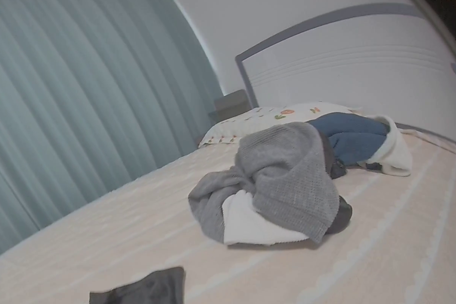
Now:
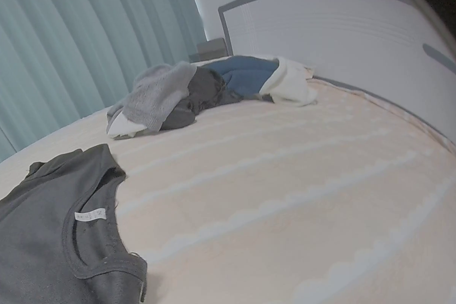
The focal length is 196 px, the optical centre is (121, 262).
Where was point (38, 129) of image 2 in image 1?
[59, 202]
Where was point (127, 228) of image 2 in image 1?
out of view
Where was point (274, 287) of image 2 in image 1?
out of view
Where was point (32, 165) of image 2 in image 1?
[93, 294]
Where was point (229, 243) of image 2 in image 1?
out of view
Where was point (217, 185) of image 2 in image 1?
out of view
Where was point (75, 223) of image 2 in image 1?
out of view
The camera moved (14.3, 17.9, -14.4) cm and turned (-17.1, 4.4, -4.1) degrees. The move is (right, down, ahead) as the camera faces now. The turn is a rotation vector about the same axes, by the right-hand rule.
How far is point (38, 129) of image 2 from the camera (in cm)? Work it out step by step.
Same point in image 1: (59, 202)
Lens distortion: too large to triangulate
Depth by eye ≈ 126.4 cm
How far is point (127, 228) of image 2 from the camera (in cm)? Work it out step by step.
Same point in image 1: out of view, so can't triangulate
Depth by eye ≈ 16.9 cm
